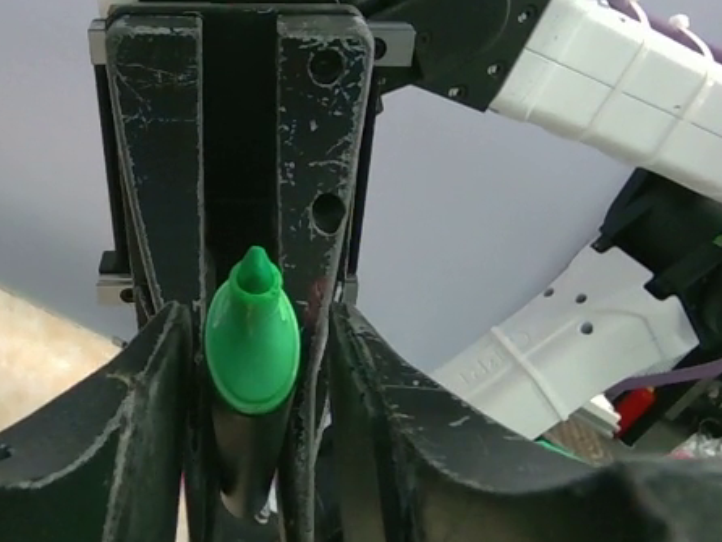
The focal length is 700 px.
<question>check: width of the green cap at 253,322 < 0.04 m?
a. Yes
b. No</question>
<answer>a.</answer>
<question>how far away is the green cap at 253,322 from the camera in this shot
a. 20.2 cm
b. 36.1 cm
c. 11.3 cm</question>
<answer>c.</answer>
